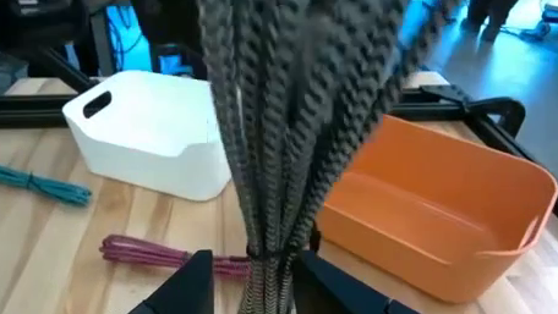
[request] Determine how far the end effector tips are from the orange bin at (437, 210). Give it in centimetres.
[reply] Estimated at 38 cm.
